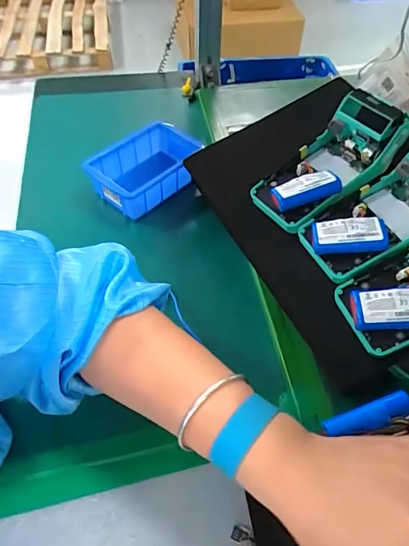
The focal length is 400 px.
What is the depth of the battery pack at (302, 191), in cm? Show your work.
Edge pixels: (272, 200), (340, 179)
True size ≈ 7.4 cm
Apparent size = √((340 − 272)² + (200 − 179)²) = 71 px
Depth = focal length × true size / apparent size = 400 × 7.4 / 71 = 41.7 cm
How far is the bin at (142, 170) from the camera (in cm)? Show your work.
Edge pixels: (100, 196), (199, 141)
True size ≈ 15.7 cm
Apparent size = √((199 − 100)² + (196 − 141)²) = 113 px
Depth = focal length × true size / apparent size = 400 × 15.7 / 113 = 55.6 cm
